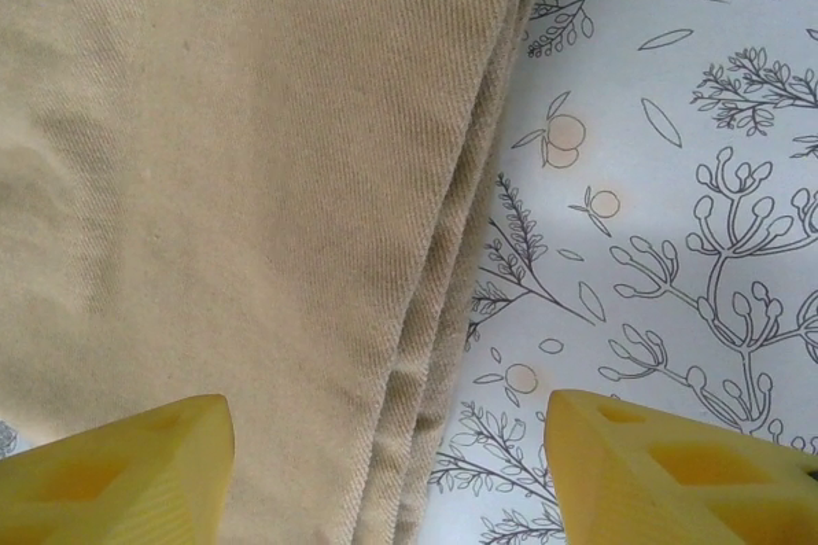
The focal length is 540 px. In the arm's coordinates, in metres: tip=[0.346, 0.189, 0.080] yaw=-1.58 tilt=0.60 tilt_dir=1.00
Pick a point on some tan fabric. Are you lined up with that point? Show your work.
Tan fabric: pixel (224, 98)
Spot straight below the gripper: (504, 312)
Error right in the image ≈ -0.077 m
Error up in the image ≈ 0.062 m
Image right, in the arm's axes = (cos(yaw), sin(yaw)) = (cos(-1.58), sin(-1.58)) = (-0.009, -1.000)
Image up, in the arm's axes = (-sin(yaw), cos(yaw)) = (1.000, -0.009)
Move = error right · image right + error up · image up = -0.077 · (-0.009, -1.000) + 0.062 · (1.000, -0.009) = (0.063, 0.076) m
New position = tip + move = (0.346, 0.189) + (0.063, 0.076) = (0.409, 0.265) m
Length of the move = √(0.063² + 0.076²) = 0.099 m
Lined up (within 0.02 m)? 0.099 ≥ 0.02, so no
